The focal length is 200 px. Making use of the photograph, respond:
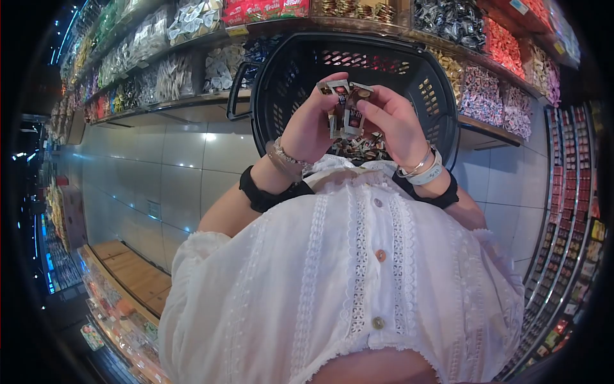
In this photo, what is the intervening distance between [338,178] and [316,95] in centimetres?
13.3

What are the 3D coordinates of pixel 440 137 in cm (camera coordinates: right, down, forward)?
(33.1, -10.9, 42.8)

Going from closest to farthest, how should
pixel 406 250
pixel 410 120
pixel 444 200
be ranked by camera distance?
pixel 406 250 → pixel 410 120 → pixel 444 200

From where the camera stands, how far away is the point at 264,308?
12.4 centimetres

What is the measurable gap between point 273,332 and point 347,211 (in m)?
0.13

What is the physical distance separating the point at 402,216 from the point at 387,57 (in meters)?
0.48

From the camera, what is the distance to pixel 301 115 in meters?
0.20

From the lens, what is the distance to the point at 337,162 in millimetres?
395

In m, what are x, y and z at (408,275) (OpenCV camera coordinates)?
(0.083, 0.084, 0.142)

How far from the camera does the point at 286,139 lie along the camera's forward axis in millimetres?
217

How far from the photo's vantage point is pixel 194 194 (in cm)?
155.6

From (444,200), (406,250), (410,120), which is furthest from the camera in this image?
(444,200)

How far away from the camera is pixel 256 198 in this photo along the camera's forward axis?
25.0 cm

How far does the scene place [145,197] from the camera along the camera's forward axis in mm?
1748

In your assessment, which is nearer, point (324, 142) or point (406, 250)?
point (406, 250)

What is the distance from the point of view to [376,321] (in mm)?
112

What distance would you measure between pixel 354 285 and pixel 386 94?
21.0 cm

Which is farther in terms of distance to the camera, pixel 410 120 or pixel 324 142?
pixel 324 142

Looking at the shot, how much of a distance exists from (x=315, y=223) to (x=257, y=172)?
112 millimetres

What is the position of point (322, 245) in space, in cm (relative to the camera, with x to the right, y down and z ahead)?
(0.7, 5.6, 16.1)

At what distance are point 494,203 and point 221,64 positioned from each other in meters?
2.38

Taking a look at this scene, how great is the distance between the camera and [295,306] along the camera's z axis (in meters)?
0.13
